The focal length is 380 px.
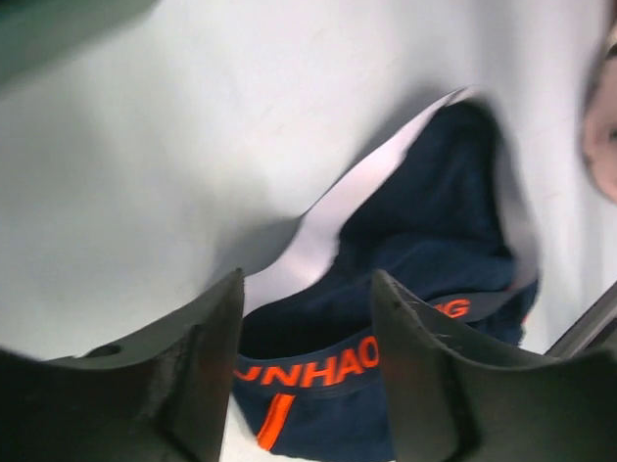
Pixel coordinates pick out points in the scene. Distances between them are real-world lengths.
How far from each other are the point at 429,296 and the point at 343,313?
6.7cm

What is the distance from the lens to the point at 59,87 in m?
0.149

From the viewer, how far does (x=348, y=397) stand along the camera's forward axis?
0.691ft

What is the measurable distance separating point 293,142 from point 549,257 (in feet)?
1.052

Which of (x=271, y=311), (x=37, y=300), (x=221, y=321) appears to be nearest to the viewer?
(x=221, y=321)

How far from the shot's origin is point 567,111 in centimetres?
37.5

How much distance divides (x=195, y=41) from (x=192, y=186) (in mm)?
66

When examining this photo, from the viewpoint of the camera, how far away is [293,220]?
214mm

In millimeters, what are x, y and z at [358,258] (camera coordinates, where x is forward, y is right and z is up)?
(227, 29, -16)

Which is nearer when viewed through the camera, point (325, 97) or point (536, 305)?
point (325, 97)

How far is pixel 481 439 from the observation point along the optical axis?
61 mm

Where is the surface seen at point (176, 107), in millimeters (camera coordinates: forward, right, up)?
(174, -61, 57)

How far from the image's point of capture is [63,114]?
0.151m

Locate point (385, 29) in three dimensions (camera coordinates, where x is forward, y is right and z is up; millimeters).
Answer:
(237, 48, 126)

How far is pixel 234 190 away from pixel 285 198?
30 mm

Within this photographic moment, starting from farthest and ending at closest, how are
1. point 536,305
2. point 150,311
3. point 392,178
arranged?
point 536,305 > point 392,178 > point 150,311

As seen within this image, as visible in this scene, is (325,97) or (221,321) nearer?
(221,321)

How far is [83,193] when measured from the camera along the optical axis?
0.517 ft

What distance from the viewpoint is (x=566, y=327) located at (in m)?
0.429

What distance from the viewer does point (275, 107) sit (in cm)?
20.1

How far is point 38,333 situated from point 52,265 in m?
0.028

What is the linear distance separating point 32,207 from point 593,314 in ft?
1.902

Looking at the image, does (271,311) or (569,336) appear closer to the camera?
(271,311)
